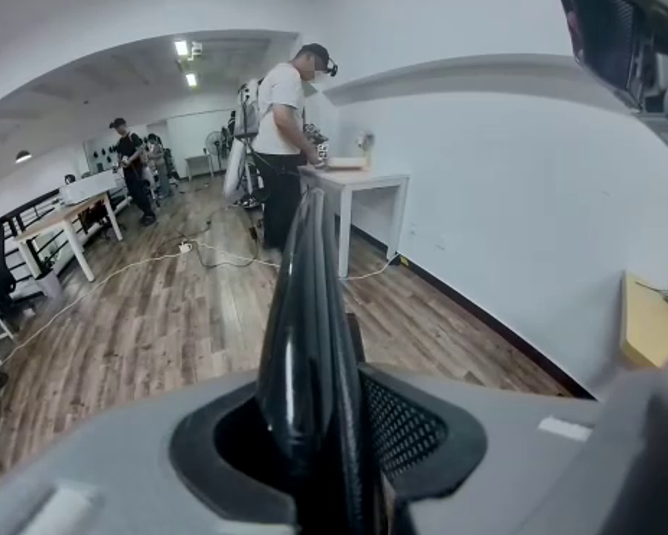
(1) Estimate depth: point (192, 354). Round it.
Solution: around 111 cm
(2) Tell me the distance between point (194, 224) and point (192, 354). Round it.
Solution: around 238 cm
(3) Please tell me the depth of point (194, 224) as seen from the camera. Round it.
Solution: around 280 cm
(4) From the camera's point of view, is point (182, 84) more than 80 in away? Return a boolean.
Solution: true
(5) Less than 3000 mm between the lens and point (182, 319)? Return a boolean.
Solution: true
